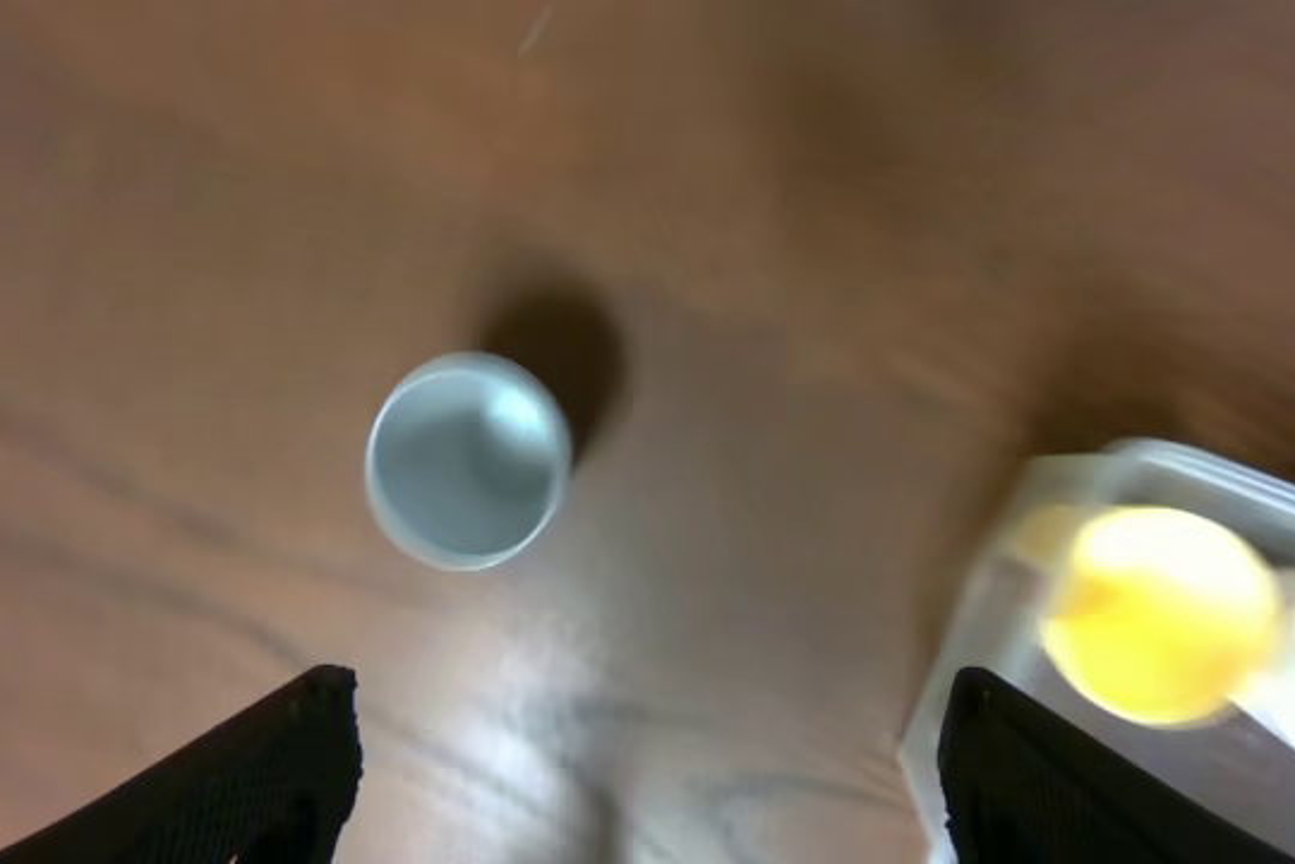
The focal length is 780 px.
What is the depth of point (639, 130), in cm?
37.0
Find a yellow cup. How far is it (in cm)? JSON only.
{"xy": [1164, 625], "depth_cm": 28.7}
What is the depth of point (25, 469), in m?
0.40
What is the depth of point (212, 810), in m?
0.07
